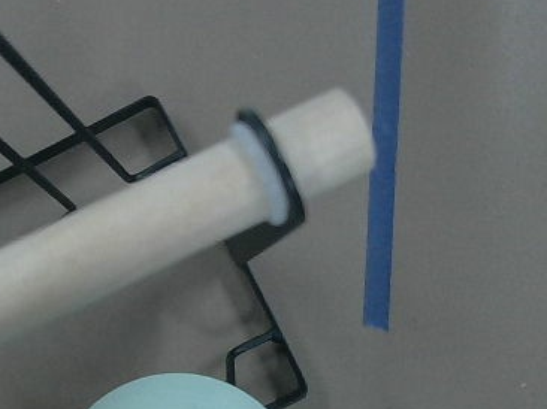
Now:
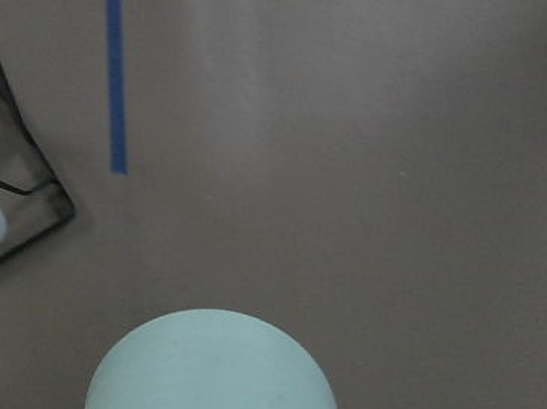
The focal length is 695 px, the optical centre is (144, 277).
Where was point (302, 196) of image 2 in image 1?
out of view
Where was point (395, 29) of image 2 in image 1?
out of view
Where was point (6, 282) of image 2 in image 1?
out of view
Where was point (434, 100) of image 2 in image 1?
out of view
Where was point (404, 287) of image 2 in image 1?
out of view
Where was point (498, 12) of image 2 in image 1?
out of view
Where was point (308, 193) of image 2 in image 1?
out of view
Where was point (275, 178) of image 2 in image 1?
out of view
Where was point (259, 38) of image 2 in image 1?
out of view
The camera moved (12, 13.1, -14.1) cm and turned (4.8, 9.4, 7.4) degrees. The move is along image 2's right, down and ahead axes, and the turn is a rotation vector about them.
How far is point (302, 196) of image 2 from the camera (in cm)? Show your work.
In image 1: out of view, so can't triangulate
Depth ~ 43.9 cm
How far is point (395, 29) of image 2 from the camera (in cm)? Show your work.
In image 1: out of view, so can't triangulate
Depth ~ 45.8 cm
